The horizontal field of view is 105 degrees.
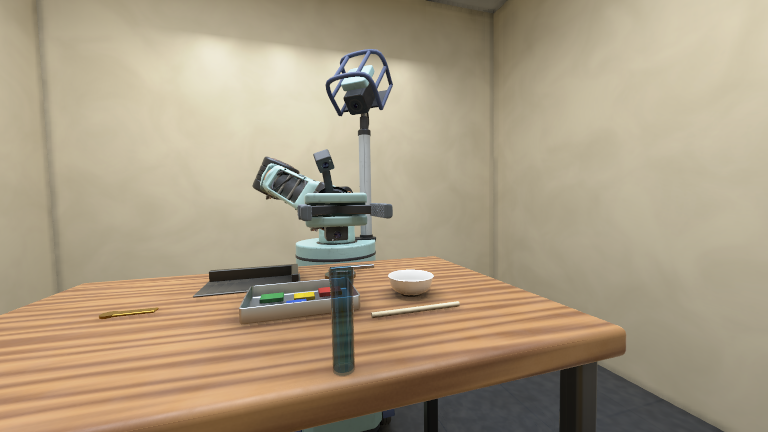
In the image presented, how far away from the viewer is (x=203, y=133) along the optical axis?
2043mm

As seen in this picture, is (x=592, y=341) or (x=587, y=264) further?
(x=587, y=264)

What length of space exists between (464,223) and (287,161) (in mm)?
1589

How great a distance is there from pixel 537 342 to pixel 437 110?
7.815 feet

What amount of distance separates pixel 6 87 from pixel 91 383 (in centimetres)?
221.0

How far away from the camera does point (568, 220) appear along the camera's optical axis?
78.79 inches

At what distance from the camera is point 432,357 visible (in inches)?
15.91

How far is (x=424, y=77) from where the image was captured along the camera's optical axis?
8.193ft

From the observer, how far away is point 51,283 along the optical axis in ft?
5.919

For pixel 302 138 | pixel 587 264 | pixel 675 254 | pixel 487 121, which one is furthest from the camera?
pixel 487 121

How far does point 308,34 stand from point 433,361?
2472 millimetres

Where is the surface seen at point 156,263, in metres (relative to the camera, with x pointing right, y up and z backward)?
(-1.533, -0.320, -1.995)

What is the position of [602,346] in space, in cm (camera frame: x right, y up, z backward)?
(34.5, -20.6, -46.8)

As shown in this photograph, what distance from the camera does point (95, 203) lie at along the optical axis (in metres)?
1.885

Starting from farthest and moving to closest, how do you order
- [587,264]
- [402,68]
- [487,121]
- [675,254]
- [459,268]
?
[487,121], [402,68], [587,264], [675,254], [459,268]

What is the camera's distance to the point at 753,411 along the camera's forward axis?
121.1 cm

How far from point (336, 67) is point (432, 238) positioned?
1585mm

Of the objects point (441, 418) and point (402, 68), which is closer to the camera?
point (441, 418)

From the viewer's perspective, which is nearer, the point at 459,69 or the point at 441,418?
the point at 441,418

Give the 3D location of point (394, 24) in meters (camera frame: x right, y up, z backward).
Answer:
(0.085, 1.553, -2.402)

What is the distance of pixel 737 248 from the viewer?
1.240m

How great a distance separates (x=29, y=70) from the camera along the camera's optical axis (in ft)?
5.580

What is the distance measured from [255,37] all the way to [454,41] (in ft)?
5.280
